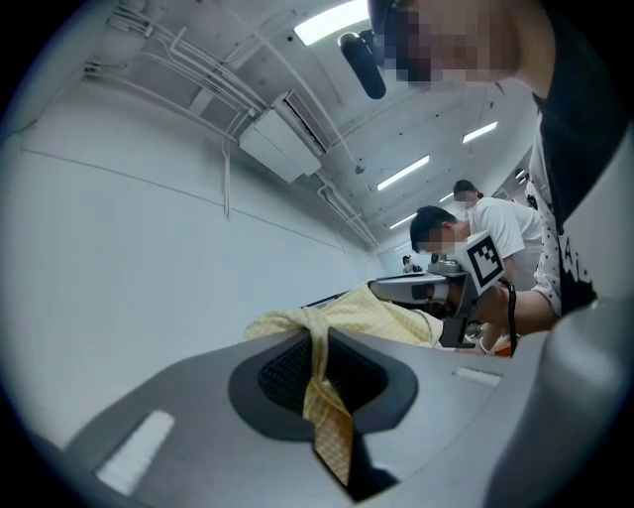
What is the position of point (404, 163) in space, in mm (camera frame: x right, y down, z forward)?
(2278, -2343, 3234)

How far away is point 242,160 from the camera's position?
1.545 metres

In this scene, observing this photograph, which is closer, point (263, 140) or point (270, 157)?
point (263, 140)

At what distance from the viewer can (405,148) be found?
2774 millimetres

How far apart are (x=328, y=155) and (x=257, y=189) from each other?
1713mm

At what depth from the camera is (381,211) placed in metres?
5.298

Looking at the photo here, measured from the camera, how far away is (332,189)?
90.23 inches

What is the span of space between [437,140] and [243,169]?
4445 mm

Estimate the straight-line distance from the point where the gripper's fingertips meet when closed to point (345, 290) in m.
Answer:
2.328

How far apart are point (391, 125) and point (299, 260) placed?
120.23 inches

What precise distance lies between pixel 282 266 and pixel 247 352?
4.395 ft

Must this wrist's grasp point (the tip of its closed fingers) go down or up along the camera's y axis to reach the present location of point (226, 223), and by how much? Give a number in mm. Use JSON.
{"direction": "up", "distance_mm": 278}

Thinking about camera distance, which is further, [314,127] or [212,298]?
[314,127]

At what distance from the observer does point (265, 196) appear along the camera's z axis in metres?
1.648

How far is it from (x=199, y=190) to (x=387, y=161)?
3768 millimetres

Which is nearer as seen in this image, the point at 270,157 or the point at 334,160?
the point at 270,157

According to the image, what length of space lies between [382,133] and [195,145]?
3066mm

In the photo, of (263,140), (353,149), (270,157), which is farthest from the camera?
(353,149)

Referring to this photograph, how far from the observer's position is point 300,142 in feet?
4.826

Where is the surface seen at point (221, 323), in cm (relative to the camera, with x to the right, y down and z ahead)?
(-52.2, 38.6, 70.2)

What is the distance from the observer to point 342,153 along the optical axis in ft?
8.394

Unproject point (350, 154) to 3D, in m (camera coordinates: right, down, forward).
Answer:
(0.479, -1.423, 1.902)

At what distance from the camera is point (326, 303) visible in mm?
812

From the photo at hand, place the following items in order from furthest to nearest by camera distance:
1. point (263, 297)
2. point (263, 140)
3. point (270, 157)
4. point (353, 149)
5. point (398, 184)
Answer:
point (398, 184) > point (353, 149) > point (270, 157) > point (263, 140) > point (263, 297)

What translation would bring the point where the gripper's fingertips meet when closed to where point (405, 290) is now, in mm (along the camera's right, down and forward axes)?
(105, -7, 62)

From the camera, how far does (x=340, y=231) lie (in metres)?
3.672

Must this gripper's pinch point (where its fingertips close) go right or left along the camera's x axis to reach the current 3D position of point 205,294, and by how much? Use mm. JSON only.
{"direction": "left", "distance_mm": 617}
